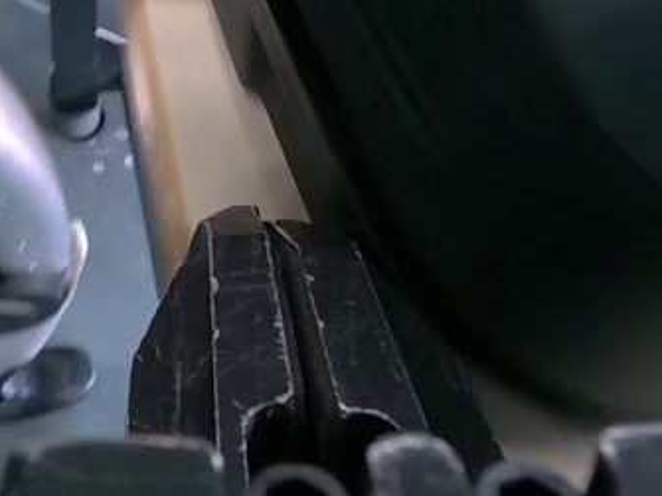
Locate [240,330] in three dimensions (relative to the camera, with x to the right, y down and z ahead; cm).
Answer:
(-0.8, 0.7, 6.9)

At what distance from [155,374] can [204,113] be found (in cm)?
7.1

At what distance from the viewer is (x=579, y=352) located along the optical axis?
0.089m

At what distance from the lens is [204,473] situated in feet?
0.174

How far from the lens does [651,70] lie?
81 mm

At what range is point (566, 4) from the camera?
83 millimetres

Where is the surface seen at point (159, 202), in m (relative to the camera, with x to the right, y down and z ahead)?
(-0.029, -0.008, 0.127)

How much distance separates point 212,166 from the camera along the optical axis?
12.5 cm

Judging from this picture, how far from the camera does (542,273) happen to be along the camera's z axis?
0.279 feet

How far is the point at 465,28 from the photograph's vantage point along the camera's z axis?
86 mm

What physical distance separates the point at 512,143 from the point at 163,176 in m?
0.061

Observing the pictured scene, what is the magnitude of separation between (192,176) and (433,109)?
50mm

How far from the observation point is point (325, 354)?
6.8 centimetres

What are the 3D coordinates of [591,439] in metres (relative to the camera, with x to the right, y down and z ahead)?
(0.030, 0.023, 0.099)

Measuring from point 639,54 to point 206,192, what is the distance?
66 mm

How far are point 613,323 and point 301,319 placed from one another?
0.034 m

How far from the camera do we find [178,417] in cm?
6.1

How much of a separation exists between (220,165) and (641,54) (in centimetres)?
6.6
